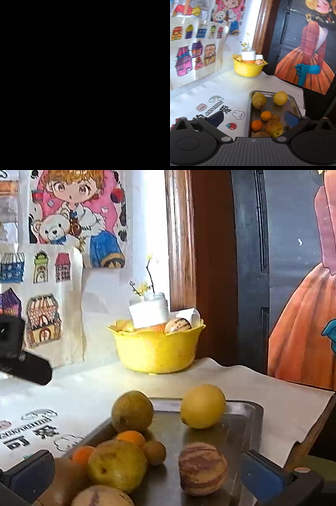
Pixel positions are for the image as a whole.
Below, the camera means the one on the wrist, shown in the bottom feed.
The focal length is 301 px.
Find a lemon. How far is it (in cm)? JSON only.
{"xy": [203, 406], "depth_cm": 36.1}
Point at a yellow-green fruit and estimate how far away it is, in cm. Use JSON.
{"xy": [117, 465], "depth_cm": 24.5}
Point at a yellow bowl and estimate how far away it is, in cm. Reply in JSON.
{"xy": [157, 348], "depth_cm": 57.5}
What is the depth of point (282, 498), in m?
0.071
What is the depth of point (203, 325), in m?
0.592
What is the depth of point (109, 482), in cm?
24.0
